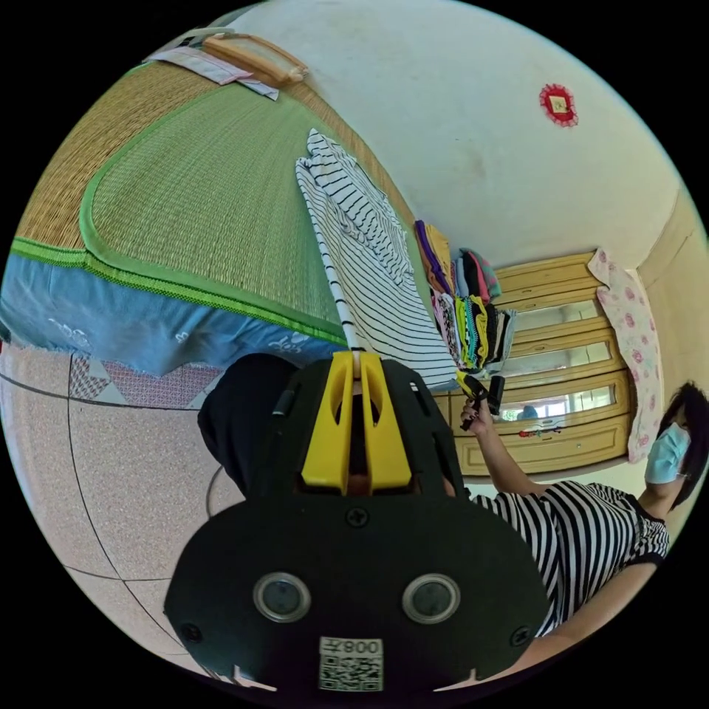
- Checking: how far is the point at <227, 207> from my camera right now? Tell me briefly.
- The camera is 25 centimeters from the point at <227, 207>.
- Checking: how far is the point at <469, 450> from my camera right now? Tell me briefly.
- The camera is 226 centimeters from the point at <469, 450>.
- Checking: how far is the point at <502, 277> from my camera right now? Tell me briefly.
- The camera is 213 centimeters from the point at <502, 277>.
